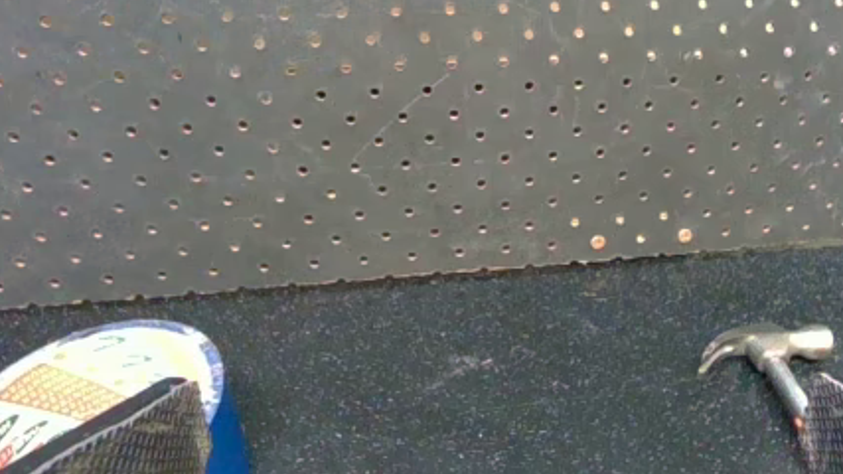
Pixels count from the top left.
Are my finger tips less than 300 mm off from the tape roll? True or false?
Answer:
true
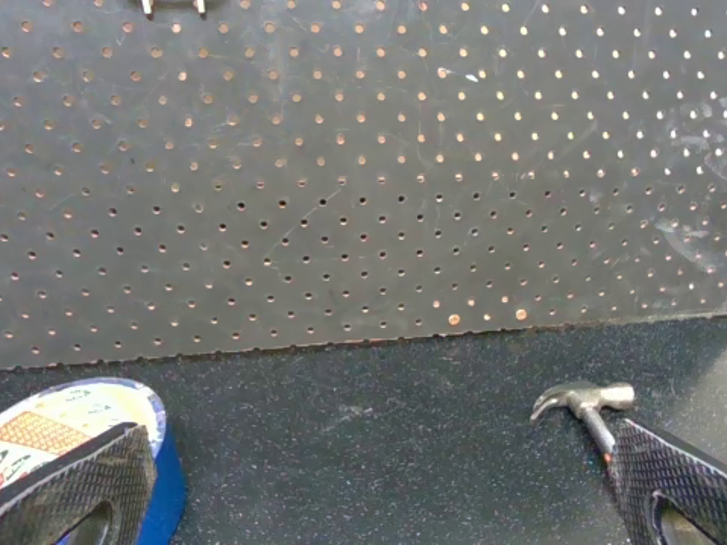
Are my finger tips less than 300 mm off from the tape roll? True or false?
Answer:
true
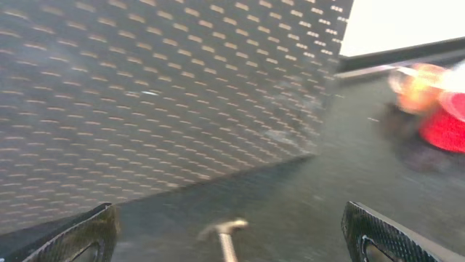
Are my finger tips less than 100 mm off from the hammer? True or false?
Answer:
false
